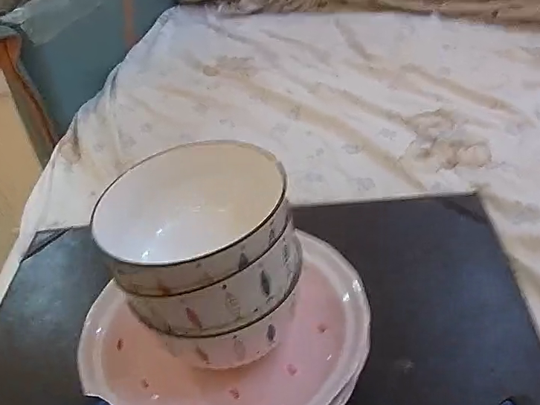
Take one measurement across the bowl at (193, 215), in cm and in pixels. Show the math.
True size ≈ 10.8 cm
Opposite edges: (102, 252), (286, 178)
Apparent size = √((286 − 102)² + (252 − 178)²) = 198 px
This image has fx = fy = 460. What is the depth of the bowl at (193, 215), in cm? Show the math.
Depth = focal length × true size / apparent size = 460 × 10.8 / 198 = 25.1 cm
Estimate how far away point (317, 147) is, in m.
0.531
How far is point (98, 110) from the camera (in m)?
0.647
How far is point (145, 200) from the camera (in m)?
0.273
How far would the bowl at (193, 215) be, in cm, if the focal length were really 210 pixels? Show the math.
Depth = focal length × true size / apparent size = 210 × 10.8 / 198 = 11.5 cm
